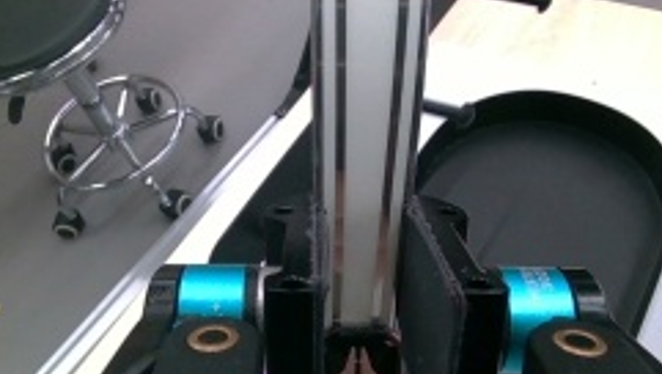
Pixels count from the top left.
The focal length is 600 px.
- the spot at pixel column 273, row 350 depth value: 0.081 m
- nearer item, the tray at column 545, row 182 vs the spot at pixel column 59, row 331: The tray at column 545, row 182
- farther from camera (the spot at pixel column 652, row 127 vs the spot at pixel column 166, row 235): The spot at pixel column 166, row 235
